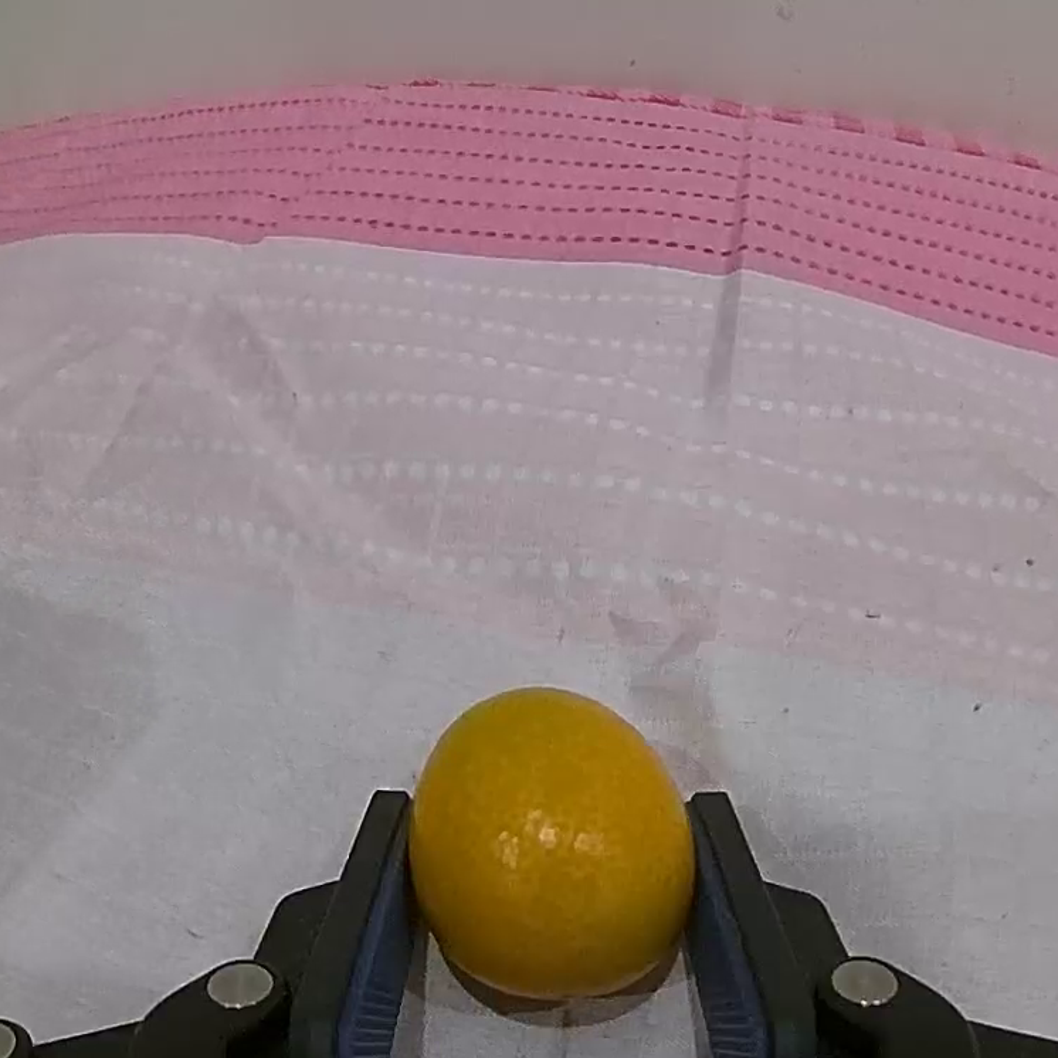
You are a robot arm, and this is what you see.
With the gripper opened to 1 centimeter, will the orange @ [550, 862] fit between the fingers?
no

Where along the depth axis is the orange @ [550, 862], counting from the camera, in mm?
Measured from the camera, the orange @ [550, 862] is 95 millimeters away.

